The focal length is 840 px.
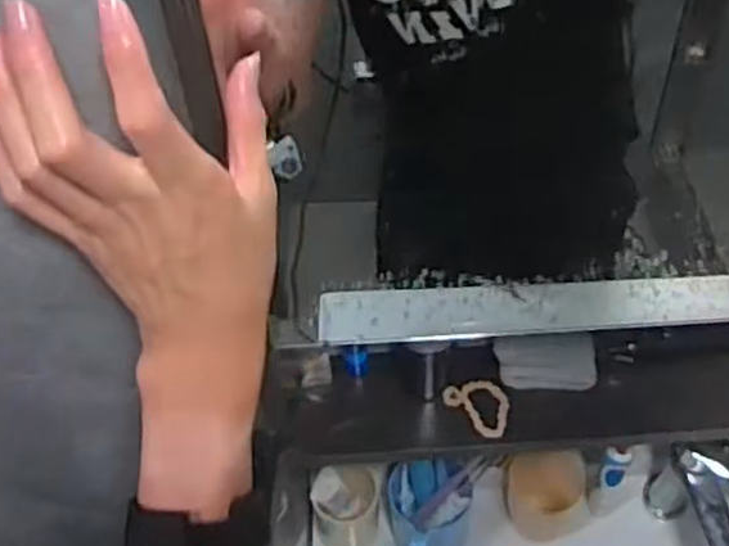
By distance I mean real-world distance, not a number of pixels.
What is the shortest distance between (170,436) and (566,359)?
43.0 centimetres

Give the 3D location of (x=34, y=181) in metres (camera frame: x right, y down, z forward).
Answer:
(-0.129, -0.037, 0.341)

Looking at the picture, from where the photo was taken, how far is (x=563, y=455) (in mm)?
941

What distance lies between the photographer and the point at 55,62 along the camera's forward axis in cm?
32.1

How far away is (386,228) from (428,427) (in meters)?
0.43

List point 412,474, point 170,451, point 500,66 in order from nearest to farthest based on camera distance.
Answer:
point 170,451, point 500,66, point 412,474

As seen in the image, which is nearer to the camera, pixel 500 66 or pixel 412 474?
pixel 500 66

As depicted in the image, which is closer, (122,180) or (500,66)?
(122,180)

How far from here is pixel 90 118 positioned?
1.120 ft

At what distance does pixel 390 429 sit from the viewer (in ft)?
2.58

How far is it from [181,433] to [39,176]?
13.6 cm

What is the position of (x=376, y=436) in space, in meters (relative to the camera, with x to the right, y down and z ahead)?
(0.013, 0.146, 0.784)

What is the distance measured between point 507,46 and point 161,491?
0.56 metres

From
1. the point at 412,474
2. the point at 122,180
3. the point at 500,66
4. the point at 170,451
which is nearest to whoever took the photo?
the point at 122,180

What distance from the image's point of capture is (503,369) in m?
0.74

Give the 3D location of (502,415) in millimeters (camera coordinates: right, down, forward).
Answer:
(121, 121, 731)

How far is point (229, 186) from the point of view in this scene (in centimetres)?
36.6

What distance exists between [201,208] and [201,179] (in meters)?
0.01

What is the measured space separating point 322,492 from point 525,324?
0.37m

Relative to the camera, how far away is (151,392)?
40.8 cm

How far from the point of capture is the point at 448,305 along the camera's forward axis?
0.57 meters

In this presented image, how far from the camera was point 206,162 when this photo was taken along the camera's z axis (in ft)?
1.16
